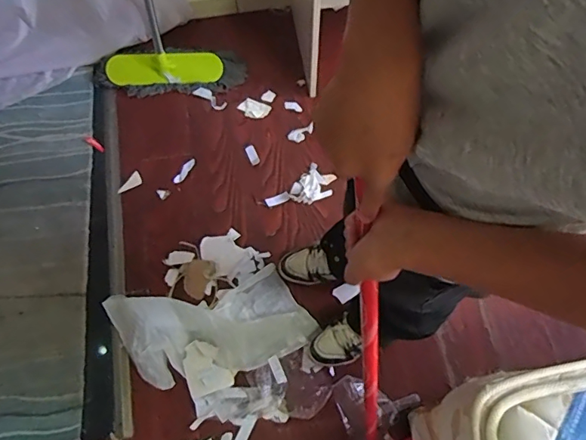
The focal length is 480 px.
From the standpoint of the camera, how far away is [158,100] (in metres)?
1.54

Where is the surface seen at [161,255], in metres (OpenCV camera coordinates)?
(-0.369, 0.100, 1.347)

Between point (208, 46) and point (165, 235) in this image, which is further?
point (208, 46)

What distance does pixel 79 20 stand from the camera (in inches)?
59.59

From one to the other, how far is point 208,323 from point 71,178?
0.61 meters

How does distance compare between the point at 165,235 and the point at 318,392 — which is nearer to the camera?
the point at 318,392

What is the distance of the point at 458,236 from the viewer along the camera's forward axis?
0.41 m

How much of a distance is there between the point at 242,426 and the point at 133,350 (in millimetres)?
328

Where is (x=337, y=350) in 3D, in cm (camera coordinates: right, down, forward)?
(11.0, 32.4, 119.8)

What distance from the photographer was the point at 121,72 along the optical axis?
4.931 ft

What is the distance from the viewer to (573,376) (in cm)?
71.0

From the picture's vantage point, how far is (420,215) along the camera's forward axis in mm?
434

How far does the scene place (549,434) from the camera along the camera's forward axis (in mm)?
658

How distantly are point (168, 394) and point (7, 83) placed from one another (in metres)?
1.13

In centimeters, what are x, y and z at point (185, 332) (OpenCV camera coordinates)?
(-27.6, 28.8, 123.3)

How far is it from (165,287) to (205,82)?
26.50 inches

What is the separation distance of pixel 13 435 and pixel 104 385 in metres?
0.23

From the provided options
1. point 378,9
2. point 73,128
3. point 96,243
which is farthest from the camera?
point 73,128

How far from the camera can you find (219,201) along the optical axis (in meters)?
1.41

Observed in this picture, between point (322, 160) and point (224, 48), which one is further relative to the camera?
point (224, 48)

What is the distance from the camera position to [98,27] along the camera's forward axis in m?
1.53

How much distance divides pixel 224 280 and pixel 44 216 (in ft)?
1.82

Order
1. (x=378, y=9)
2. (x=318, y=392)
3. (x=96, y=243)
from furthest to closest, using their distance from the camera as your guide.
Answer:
1. (x=96, y=243)
2. (x=318, y=392)
3. (x=378, y=9)
